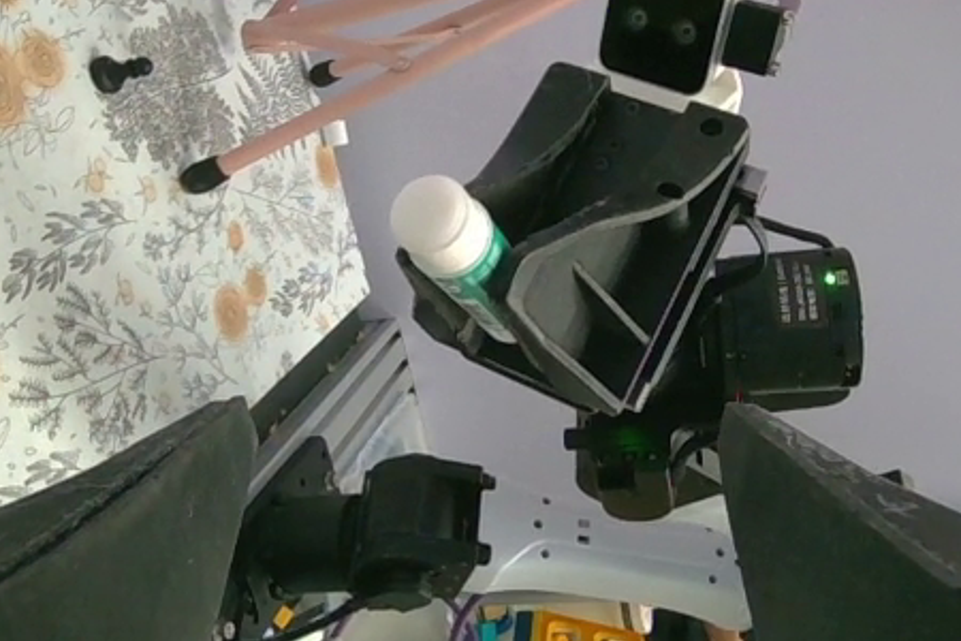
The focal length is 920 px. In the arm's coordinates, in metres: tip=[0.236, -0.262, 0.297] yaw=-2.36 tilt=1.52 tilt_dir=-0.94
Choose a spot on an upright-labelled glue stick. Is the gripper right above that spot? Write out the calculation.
Upright-labelled glue stick: at (445, 231)
Going straight down, the gripper lands: left of the picture
Error right in the picture ≈ 0.015 m
Error up in the picture ≈ 0.050 m
Picture right, in the arm's axes = (cos(yaw), sin(yaw)) = (cos(-2.36), sin(-2.36)) = (-0.710, -0.704)
Picture up, in the arm's axes = (-sin(yaw), cos(yaw)) = (0.704, -0.710)
Move = error right × picture right + error up × picture up = 0.015 × (-0.710, -0.704) + 0.050 × (0.704, -0.710) = (0.025, -0.046) m
New position = tip + move = (0.236, -0.262) + (0.025, -0.046) = (0.261, -0.308) m
Distance to move = √(0.025² + (-0.046)²) = 0.052 m
Lined up (within 0.02 m)? 0.052 ≥ 0.02, so no
